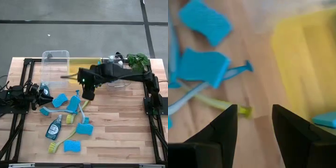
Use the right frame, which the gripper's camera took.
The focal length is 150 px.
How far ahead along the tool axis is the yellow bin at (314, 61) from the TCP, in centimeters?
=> 27.6
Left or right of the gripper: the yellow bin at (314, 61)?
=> right
